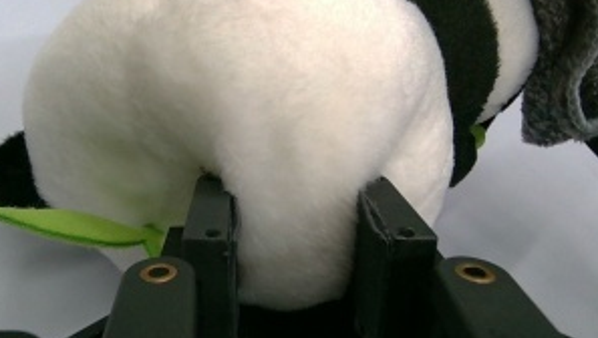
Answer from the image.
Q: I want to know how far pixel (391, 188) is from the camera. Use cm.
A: Pixel (391, 188) sits about 9.4 centimetres away.
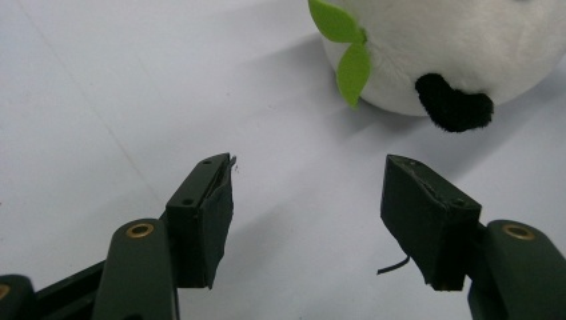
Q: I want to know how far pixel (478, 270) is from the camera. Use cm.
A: Pixel (478, 270) sits about 6.6 centimetres away.
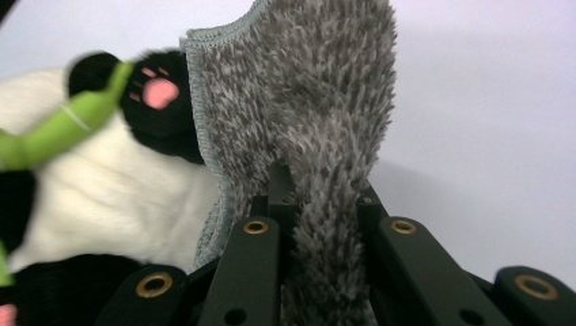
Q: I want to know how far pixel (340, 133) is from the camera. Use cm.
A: Pixel (340, 133) sits about 8.2 centimetres away.
